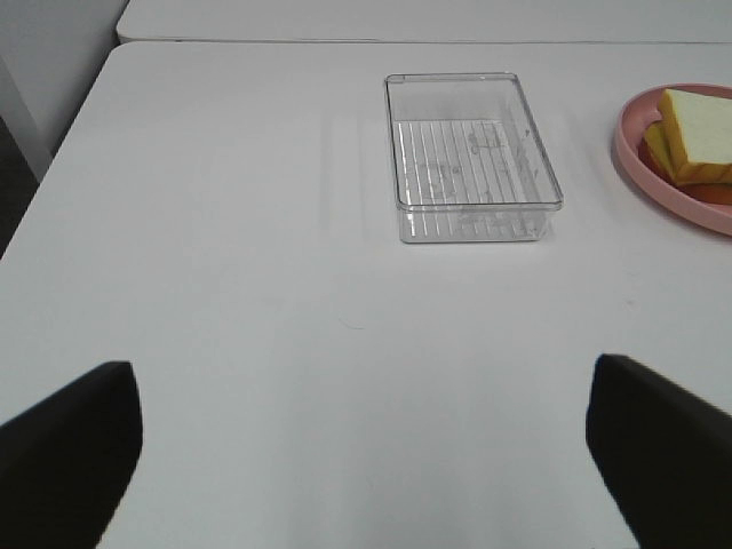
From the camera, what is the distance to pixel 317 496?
33.9cm

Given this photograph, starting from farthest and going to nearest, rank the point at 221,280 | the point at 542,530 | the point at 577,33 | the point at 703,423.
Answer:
the point at 577,33, the point at 221,280, the point at 542,530, the point at 703,423

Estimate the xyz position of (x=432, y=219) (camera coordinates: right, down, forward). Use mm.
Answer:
(56, -25, 460)

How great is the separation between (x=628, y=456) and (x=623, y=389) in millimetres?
13

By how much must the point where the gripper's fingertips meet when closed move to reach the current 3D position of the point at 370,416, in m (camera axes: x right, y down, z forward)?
(0.004, 0.079, 0.253)

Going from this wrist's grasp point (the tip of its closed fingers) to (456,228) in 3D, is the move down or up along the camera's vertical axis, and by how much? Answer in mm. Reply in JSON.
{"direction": "up", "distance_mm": 49}

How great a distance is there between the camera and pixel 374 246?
476 mm

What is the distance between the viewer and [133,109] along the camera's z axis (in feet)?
1.957

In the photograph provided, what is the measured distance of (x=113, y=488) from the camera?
0.109 m

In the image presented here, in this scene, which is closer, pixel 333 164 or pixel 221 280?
pixel 221 280

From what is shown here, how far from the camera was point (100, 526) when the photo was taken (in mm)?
104

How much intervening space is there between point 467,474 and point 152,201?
1.137 ft

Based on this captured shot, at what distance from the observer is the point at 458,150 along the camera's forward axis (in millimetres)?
562

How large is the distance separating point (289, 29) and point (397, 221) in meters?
0.352

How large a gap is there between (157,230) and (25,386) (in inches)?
6.11

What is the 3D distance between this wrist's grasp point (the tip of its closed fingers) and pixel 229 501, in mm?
259

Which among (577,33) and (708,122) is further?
(577,33)

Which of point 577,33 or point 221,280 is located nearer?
point 221,280

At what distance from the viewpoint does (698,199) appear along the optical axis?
50.6cm

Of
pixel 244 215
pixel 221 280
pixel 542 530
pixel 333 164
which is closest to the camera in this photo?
pixel 542 530

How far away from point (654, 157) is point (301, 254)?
13.33 inches

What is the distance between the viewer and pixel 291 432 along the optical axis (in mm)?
366

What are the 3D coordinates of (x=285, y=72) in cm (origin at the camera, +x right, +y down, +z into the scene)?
(-9.0, -20.2, 64.8)

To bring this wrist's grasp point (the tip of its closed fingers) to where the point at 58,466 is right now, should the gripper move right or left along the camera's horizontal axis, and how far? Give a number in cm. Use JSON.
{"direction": "left", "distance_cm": 4.8}

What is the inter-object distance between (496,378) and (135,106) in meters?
0.458

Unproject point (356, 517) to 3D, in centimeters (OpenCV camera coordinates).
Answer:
(-0.5, 15.7, 33.2)

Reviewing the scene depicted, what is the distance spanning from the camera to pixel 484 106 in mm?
586
